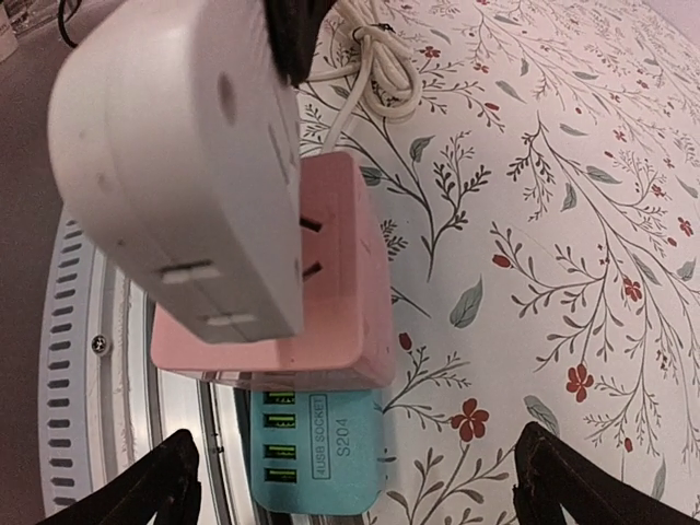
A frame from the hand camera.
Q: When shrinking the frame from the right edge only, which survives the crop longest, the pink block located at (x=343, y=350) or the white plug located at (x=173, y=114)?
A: The white plug
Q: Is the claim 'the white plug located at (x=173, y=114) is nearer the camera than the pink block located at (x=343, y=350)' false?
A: No
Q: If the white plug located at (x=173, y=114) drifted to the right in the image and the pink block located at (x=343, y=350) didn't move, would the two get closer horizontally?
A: Yes
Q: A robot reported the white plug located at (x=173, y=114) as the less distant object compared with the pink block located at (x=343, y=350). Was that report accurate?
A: Yes
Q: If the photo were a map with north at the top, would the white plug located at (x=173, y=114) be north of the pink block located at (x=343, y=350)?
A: Yes
